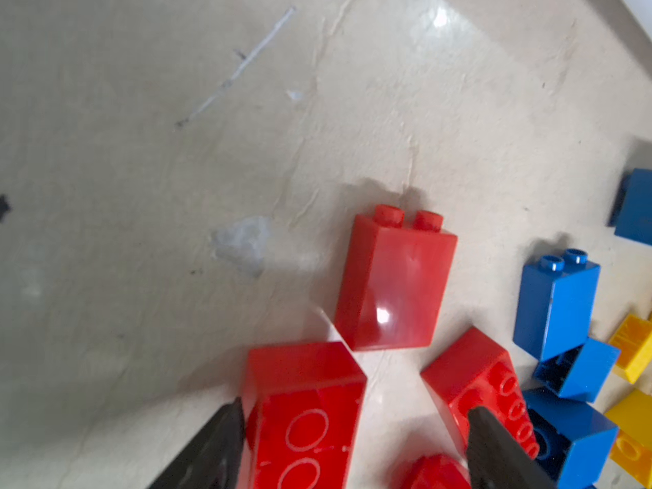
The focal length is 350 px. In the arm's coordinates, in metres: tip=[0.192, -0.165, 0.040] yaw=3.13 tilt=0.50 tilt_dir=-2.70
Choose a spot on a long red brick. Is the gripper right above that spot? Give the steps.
Long red brick: pixel (302, 445)
Spot straight below the gripper: (339, 408)
Gap right in the image ≈ -0.012 m
Gap up in the image ≈ -0.006 m
Image right, in the arm's axes = (cos(yaw), sin(yaw)) = (cos(3.13), sin(3.13)) = (-1.000, 0.012)
Image up, in the arm's axes = (-sin(yaw), cos(yaw)) = (-0.012, -1.000)
Move = gap right × image right + gap up × image up = -0.012 × (-1.000, 0.012) + (-0.006) × (-0.012, -1.000) = (0.012, 0.006) m
Target = tip + move = (0.192, -0.165) + (0.012, 0.006) = (0.204, -0.159) m
Distance to move = √(0.012² + 0.006²) = 0.013 m
Lined up (within 0.02 m)? 0.013 < 0.02, so yes
